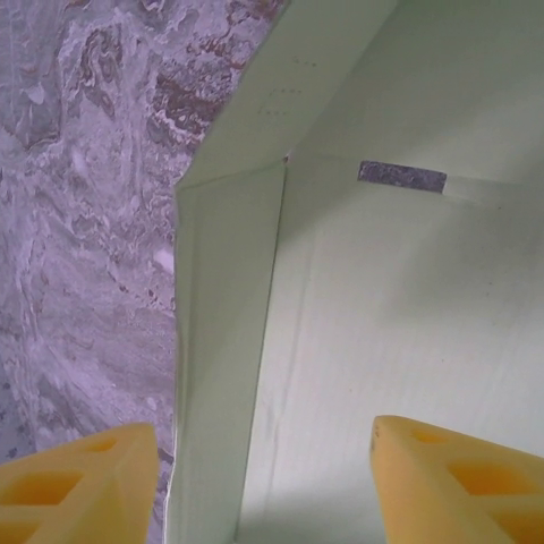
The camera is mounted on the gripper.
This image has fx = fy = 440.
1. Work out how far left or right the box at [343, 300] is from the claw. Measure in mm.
33 millimeters to the right
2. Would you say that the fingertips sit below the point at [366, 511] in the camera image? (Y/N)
N
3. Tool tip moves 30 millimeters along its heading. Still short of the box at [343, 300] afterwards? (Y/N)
Y
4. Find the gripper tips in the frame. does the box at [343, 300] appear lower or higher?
higher
